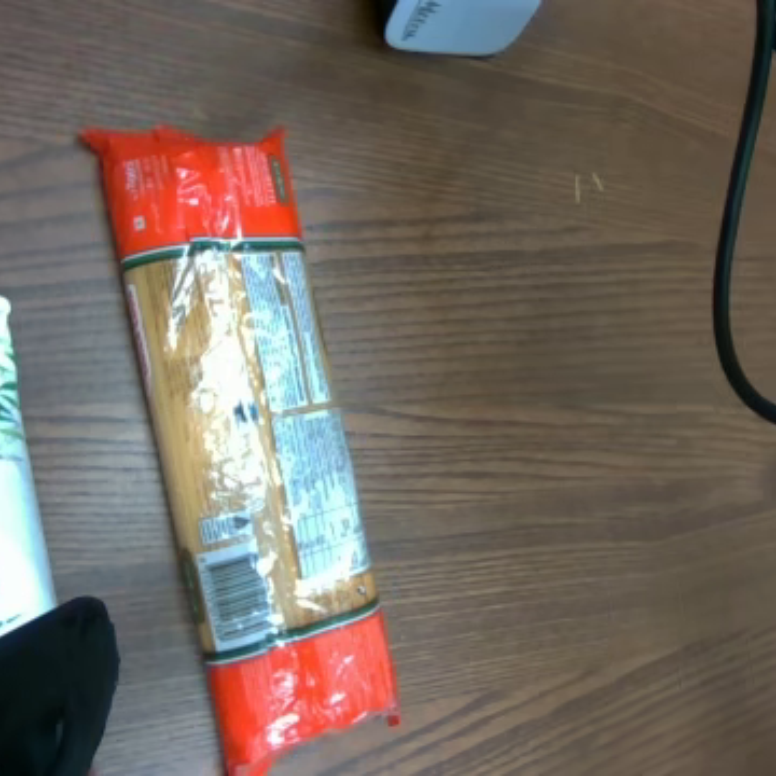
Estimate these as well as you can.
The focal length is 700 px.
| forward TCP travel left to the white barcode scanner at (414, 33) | 38 centimeters |
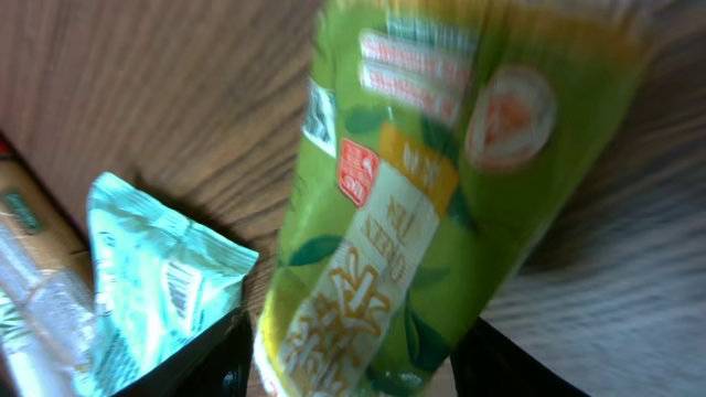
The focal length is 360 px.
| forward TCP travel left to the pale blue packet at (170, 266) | 5 centimeters |
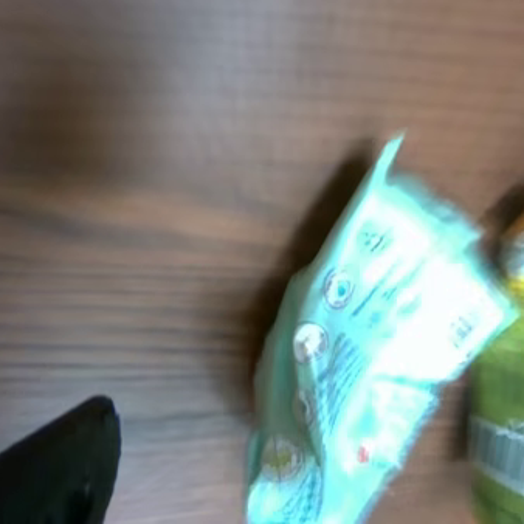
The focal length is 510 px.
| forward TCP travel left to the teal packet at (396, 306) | 6 centimeters |
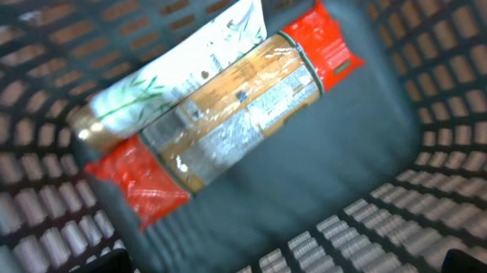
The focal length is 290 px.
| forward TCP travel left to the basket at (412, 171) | 22 centimeters |
